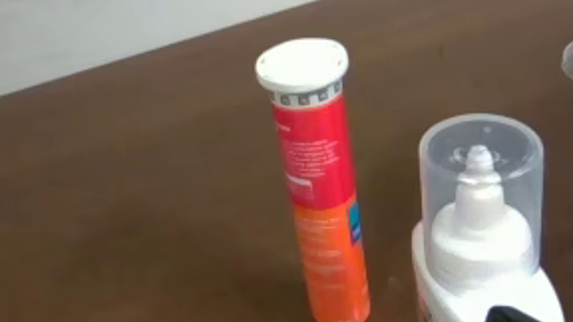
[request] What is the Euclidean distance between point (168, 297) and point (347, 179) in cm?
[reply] 13.7
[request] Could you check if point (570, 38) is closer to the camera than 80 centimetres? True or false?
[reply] true
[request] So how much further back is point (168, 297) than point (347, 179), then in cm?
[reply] 8.2
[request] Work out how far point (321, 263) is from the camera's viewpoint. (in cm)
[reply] 29.5
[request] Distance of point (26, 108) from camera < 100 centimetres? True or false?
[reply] true
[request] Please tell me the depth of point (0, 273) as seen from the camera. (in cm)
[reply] 38.2
